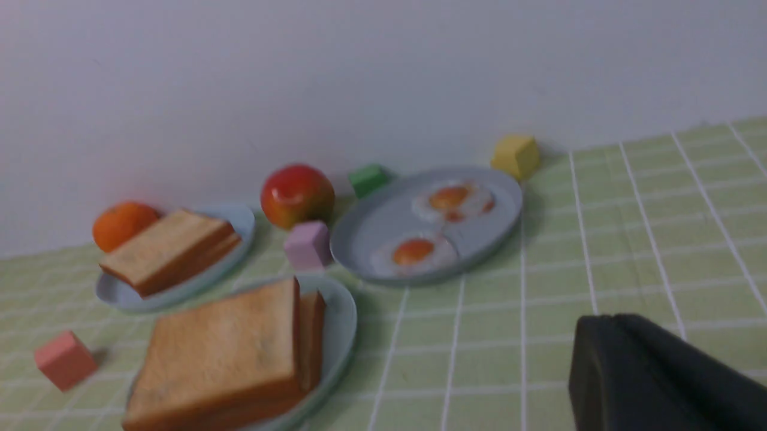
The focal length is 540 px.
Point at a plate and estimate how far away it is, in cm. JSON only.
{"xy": [387, 219], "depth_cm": 55.9}
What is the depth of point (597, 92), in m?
0.527
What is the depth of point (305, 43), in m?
0.557
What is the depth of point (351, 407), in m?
0.365
